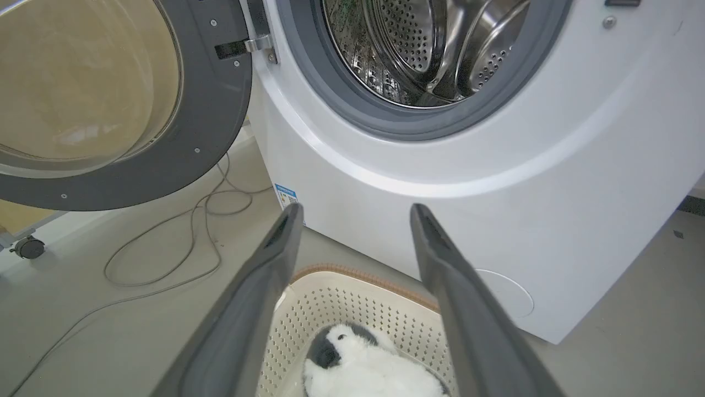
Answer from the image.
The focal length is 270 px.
**If I'm looking through this camera, how far away is point 134,117?**
33.9 centimetres.

**Looking at this photo, what's the depth of point 191,127?**
41.1 centimetres.

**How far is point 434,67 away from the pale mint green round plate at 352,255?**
Not in view.

**How far does the camera sit from the washing machine door at 215,110?**
41.1 centimetres.

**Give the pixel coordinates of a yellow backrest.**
No yellow backrest in this image.

